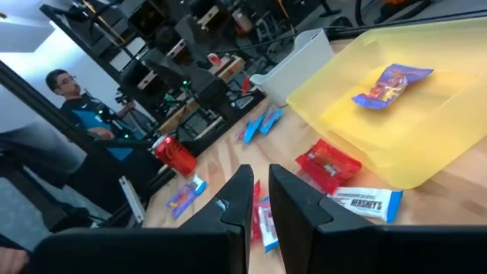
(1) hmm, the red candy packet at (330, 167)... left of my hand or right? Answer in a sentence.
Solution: To center on the red candy packet at (330, 167), the arm must translate right.
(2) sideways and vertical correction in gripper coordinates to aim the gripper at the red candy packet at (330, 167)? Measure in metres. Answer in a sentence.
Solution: Aligning the claw with the red candy packet at (330, 167) in the gripper frame takes 0.100 m to the right and 0.091 m down.
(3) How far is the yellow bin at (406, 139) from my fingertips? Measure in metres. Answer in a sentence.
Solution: Right now, the yellow bin at (406, 139) is 0.161 m from the gripper tips.
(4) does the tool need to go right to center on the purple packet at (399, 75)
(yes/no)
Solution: Yes
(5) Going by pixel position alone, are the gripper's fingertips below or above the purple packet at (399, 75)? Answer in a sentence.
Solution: The gripper's fingertips appear below the purple packet at (399, 75) in the picture.
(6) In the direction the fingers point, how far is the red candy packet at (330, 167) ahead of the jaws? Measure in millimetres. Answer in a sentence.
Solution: Along where the gripper points, the separation between its tips and the red candy packet at (330, 167) is 185 mm.
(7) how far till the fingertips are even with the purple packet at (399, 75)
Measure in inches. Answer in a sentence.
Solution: Measured along the approach axis, the fingertips are short of the purple packet at (399, 75) by 10.6 in.
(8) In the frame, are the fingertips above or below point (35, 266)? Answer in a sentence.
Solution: The fingertips appear above point (35, 266) in the frame.
